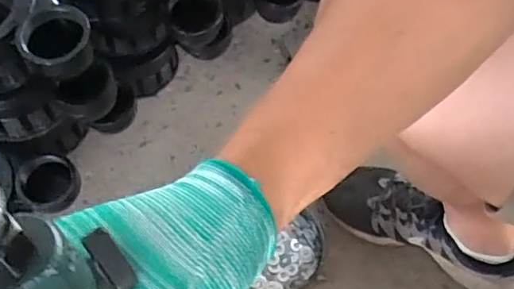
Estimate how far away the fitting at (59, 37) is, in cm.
55.4
